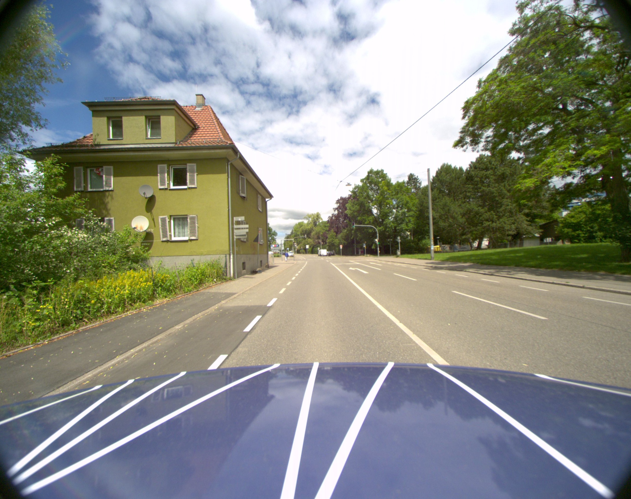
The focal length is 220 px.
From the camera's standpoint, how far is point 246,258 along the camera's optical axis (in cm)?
1451

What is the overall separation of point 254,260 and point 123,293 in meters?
10.3

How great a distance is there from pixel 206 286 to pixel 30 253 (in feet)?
17.1

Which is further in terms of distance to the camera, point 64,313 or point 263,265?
point 263,265

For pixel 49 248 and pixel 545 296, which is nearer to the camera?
pixel 49 248

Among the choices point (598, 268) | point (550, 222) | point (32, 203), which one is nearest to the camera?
point (32, 203)

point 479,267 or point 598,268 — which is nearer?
point 598,268

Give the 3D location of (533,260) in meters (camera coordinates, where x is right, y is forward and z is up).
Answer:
(15.44, 15.74, -0.62)

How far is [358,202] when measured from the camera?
4773 cm

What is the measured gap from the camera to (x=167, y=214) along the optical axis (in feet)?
38.3

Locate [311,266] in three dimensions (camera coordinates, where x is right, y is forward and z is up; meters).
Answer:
(-0.57, 23.46, -1.50)

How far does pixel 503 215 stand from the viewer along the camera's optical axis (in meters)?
33.2

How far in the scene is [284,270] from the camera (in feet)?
63.7

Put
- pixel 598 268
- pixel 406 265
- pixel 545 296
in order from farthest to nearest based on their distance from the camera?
pixel 406 265 → pixel 598 268 → pixel 545 296

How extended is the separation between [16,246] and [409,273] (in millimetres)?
15983

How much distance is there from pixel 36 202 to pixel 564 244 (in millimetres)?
37577

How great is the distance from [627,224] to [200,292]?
1994 cm

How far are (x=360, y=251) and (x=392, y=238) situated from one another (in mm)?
8578

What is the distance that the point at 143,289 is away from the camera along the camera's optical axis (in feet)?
21.5

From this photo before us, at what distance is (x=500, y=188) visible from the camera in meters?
32.5

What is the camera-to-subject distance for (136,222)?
1121 cm

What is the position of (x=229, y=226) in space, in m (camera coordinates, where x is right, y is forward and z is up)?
(-4.60, 11.74, 1.35)

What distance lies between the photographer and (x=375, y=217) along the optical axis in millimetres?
51042
